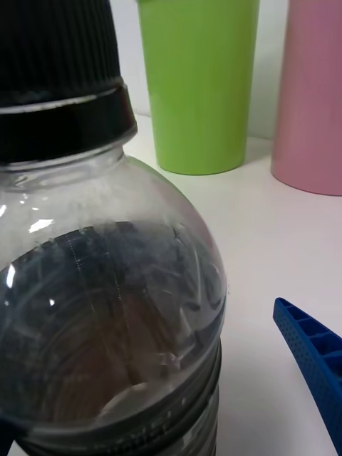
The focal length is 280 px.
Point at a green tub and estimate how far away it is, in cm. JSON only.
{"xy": [200, 81], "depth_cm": 34.8}
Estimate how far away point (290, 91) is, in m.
0.325
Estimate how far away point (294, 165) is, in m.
0.355
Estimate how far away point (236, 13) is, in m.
0.314
